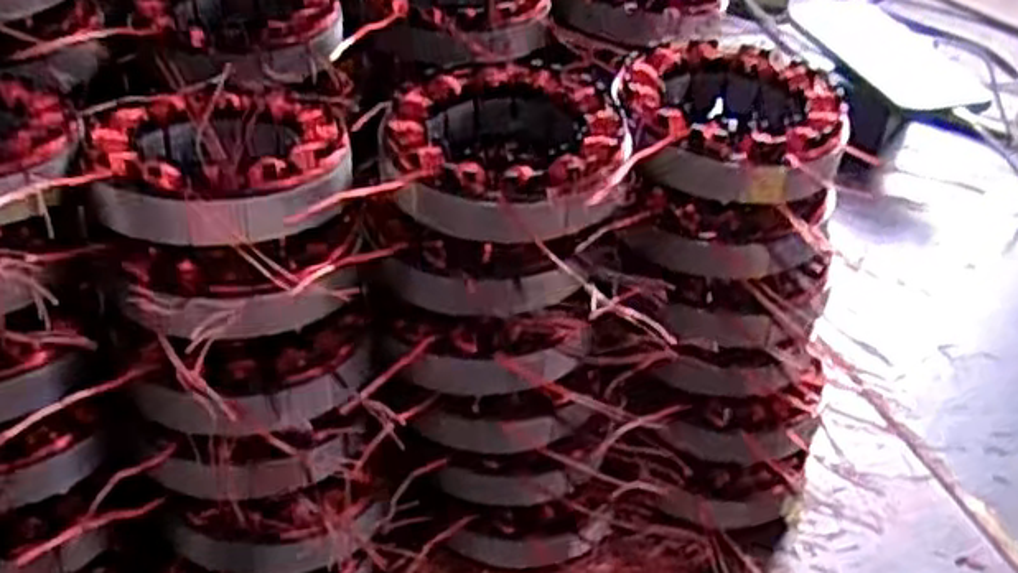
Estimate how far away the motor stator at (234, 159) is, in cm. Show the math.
Edges: (90, 165), (352, 151)
Physical span ≈ 8.9 cm
Span in pixels = √((352 - 90)² + (165 - 151)²) = 262 px
Focal length ≈ 1090 px
Distance = focal length · physical span / span in pixels = 1090 · 8.9 / 262 = 37.0 cm
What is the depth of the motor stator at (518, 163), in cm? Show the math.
Edges: (378, 145), (629, 145)
Physical span ≈ 9.0 cm
Span in pixels = 629 - 378 = 251 px
Distance = focal length · physical span / span in pixels = 1090 · 9.0 / 251 = 39.1 cm
